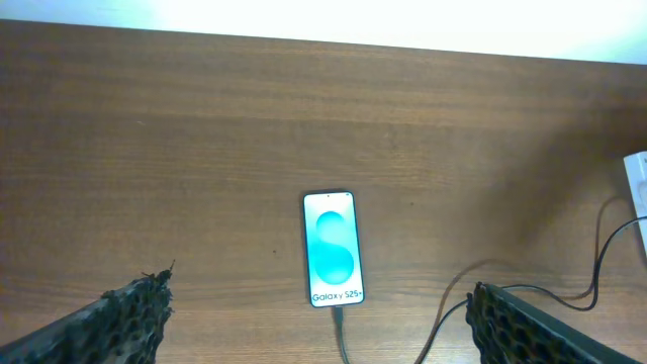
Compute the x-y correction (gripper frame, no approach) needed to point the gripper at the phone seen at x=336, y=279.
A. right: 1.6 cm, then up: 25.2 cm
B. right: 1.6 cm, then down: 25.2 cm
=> B
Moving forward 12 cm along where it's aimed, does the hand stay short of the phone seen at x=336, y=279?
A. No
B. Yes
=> B
